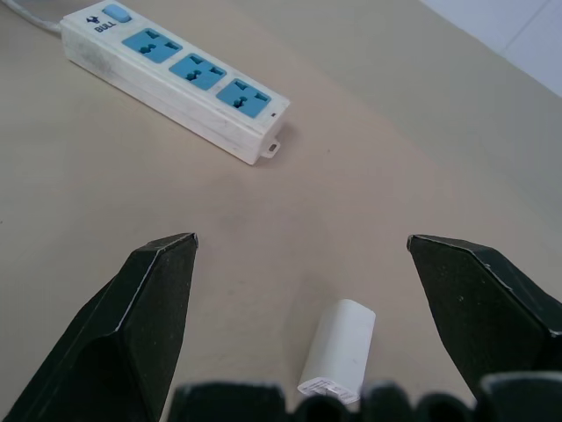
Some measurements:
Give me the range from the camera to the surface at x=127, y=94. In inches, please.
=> 10.3in.
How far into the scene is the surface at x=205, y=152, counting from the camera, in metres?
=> 0.258m.
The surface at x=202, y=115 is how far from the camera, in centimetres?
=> 24.4cm.
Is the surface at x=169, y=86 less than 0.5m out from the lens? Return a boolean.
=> True
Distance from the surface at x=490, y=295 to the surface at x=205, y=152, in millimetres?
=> 221mm.
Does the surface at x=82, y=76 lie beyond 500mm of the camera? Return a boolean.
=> False
